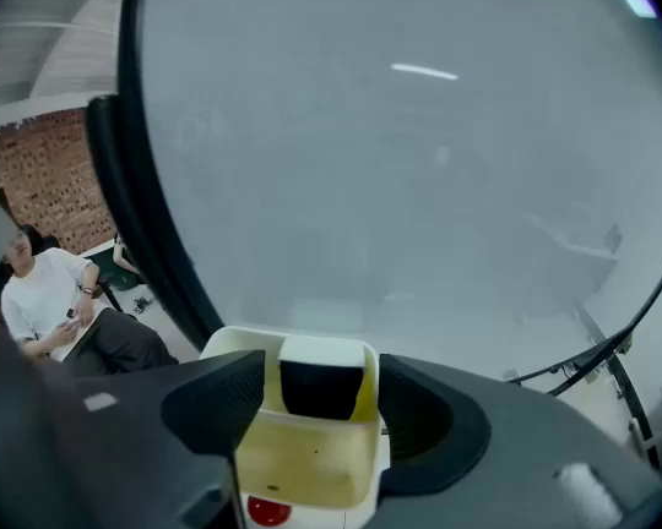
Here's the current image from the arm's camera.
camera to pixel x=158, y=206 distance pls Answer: 79 millimeters
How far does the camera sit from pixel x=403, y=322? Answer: 124 millimeters
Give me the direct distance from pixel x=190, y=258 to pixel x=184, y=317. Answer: 58 millimeters
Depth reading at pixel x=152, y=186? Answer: 72 millimeters
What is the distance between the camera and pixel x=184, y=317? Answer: 120 millimeters
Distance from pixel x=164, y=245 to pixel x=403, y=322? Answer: 169 millimeters
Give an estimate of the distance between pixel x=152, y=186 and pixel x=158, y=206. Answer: 12 millimeters
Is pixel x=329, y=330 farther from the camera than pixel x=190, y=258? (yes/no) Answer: Yes
